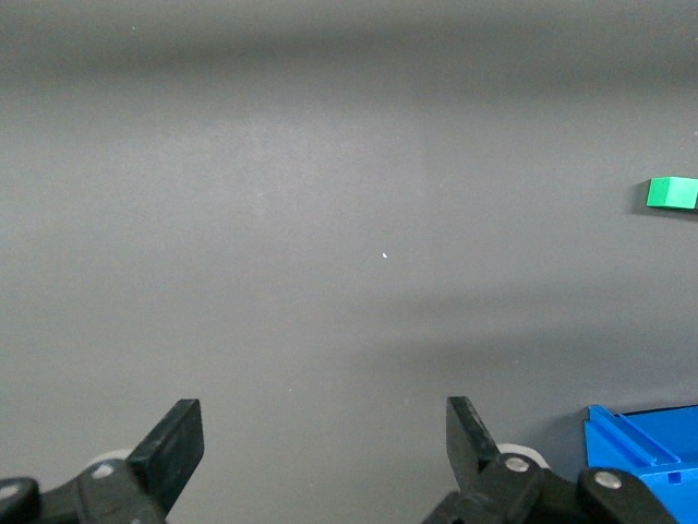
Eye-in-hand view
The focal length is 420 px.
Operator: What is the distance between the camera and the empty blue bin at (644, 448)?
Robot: 18.6 inches
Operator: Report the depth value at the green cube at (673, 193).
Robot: 19.8 inches
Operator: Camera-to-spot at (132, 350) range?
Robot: 23.0 inches
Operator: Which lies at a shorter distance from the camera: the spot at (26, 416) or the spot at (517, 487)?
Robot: The spot at (517, 487)
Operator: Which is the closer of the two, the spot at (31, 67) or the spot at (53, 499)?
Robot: The spot at (53, 499)
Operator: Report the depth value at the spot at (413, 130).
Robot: 20.9 inches
